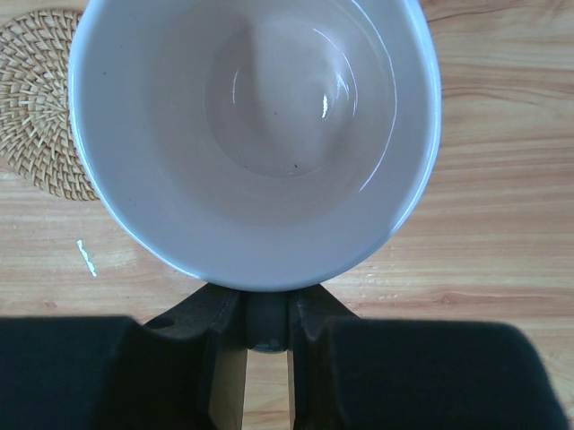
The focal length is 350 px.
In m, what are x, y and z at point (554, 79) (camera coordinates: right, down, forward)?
(0.139, -0.069, 0.178)

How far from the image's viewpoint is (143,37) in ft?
0.303

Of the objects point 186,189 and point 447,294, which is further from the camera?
point 447,294

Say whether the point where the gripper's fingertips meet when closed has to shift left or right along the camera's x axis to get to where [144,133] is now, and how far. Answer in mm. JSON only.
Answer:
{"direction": "left", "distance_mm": 35}

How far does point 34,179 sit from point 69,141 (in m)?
0.033

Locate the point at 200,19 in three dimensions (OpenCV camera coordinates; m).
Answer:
(-0.026, -0.061, 0.109)

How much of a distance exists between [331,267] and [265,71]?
0.091 m

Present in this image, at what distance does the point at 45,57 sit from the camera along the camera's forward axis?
0.595 ft

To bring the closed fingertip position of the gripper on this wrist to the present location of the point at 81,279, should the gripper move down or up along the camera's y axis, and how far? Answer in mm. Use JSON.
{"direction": "down", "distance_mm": 24}

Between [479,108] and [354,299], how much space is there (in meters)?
0.131

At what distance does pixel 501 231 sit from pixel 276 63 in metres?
0.162

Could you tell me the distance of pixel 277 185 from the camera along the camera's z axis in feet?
0.455

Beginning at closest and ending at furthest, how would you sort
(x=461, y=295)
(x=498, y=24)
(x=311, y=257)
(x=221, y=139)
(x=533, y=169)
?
(x=311, y=257) → (x=221, y=139) → (x=498, y=24) → (x=533, y=169) → (x=461, y=295)

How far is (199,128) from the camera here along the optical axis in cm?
13.0

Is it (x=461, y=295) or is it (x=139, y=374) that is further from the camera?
(x=461, y=295)

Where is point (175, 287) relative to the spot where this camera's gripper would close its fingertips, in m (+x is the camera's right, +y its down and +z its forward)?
(-0.064, 0.029, 0.076)

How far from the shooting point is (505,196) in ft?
0.648

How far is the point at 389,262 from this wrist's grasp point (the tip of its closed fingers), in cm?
9.6

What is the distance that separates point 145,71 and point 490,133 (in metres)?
0.175

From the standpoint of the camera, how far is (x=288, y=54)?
142 mm

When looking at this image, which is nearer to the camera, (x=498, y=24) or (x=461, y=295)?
(x=498, y=24)

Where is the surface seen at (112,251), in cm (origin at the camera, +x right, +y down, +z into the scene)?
(-10.9, 2.4, 21.9)

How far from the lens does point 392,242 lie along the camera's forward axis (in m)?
0.209

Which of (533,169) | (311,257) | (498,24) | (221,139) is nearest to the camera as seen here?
(311,257)

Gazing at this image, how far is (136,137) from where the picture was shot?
3.91 inches

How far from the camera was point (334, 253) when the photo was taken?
96 millimetres
